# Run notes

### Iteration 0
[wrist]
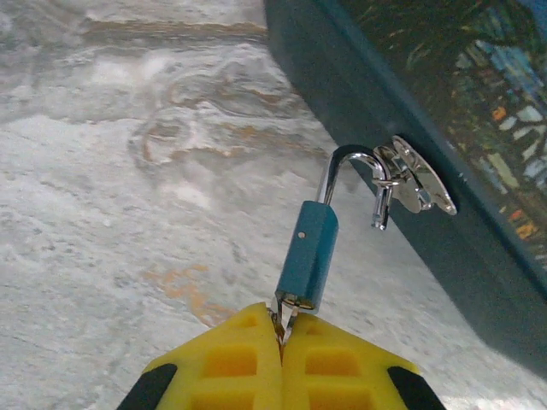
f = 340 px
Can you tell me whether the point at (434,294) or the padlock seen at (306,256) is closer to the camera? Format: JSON {"estimate": "padlock seen at (306,256)"}
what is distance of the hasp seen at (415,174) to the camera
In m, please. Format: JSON {"estimate_m": 0.084}
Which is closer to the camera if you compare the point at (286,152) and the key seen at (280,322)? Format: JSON {"estimate": "key seen at (280,322)"}

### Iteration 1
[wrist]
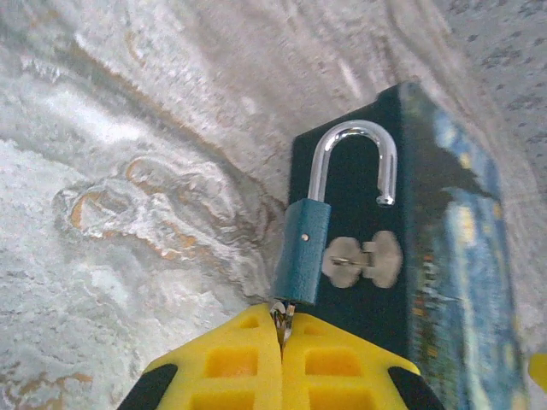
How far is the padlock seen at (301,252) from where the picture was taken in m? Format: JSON {"estimate_m": 0.080}
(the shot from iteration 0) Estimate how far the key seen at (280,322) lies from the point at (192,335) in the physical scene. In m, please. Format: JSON {"estimate_m": 0.075}
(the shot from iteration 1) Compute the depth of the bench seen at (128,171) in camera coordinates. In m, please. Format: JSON {"estimate_m": 0.137}
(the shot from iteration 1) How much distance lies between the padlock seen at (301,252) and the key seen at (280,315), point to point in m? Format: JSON {"estimate_m": 0.018}
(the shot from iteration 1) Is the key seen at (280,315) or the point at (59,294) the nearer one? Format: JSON {"estimate": "key seen at (280,315)"}
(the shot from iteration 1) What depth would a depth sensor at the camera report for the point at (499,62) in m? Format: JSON {"estimate_m": 0.509}
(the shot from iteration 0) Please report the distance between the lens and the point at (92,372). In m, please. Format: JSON {"estimate_m": 0.144}
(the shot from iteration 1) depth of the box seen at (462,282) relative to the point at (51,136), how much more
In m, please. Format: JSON {"estimate_m": 0.034}
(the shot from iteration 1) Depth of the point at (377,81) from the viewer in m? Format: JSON {"estimate_m": 0.294}
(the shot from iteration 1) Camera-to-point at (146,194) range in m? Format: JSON {"estimate_m": 0.140}
